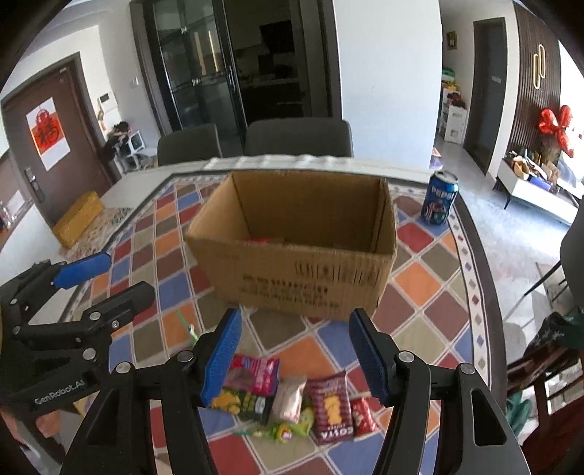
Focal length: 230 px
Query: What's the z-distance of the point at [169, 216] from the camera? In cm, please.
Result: 54.3
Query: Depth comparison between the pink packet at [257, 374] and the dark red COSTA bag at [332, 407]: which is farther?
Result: pink packet
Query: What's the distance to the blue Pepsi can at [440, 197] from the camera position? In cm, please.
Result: 35.6
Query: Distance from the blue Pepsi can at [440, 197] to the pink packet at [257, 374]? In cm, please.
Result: 42.6
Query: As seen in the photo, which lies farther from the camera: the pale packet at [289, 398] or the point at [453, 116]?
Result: point at [453, 116]
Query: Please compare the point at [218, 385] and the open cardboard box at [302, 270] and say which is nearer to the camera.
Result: point at [218, 385]
